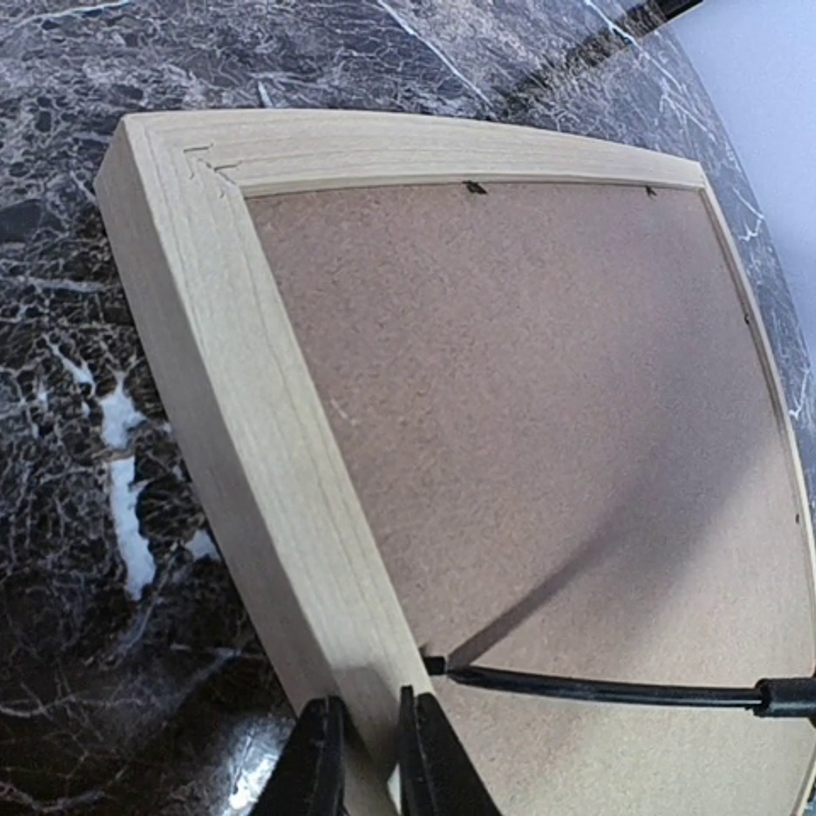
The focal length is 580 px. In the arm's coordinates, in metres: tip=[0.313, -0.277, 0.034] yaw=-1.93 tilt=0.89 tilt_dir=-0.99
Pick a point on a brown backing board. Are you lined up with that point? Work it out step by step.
Brown backing board: pixel (539, 378)
Going straight down, the gripper lands at: (371, 719)
Gap right in the image ≈ 0.061 m
Gap up in the image ≈ 0.074 m
Image right, in the arm's axes = (cos(yaw), sin(yaw)) = (cos(-1.93), sin(-1.93)) = (-0.352, -0.936)
Image up, in the arm's axes = (-sin(yaw), cos(yaw)) = (0.936, -0.352)
Move = gap right × image right + gap up × image up = 0.061 × (-0.352, -0.936) + 0.074 × (0.936, -0.352) = (0.048, -0.083) m
Goal = tip + move = (0.313, -0.277) + (0.048, -0.083) = (0.361, -0.360) m
Length of the move = √(0.048² + (-0.083)²) = 0.096 m
Lined up (within 0.02 m)? 0.096 ≥ 0.02, so no
